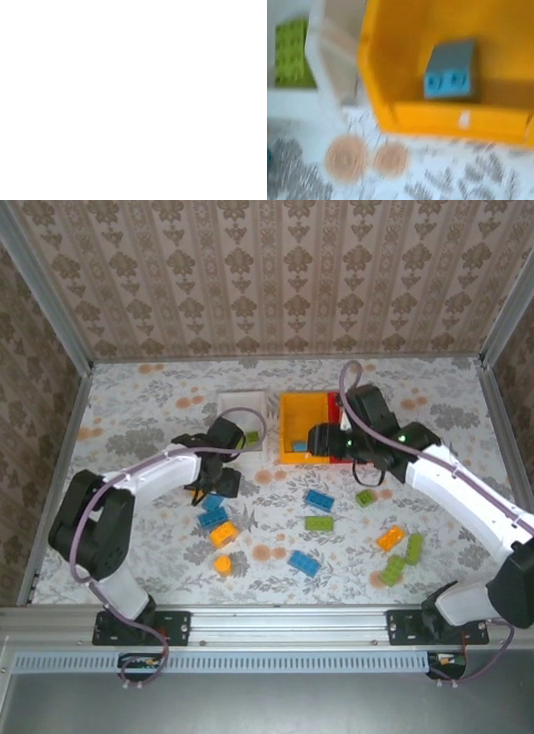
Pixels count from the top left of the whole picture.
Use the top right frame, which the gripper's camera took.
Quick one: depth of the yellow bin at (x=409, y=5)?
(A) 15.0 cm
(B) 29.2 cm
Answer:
B
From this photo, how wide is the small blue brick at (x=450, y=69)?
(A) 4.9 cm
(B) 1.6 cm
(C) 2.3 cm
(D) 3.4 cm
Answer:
D
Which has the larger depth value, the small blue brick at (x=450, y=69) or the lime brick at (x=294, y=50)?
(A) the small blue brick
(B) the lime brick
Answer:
B
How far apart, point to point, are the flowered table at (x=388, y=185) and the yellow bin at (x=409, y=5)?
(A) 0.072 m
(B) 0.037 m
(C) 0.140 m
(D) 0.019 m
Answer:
C
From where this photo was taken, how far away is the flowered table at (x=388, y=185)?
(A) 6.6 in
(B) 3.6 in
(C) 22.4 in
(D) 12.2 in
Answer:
D
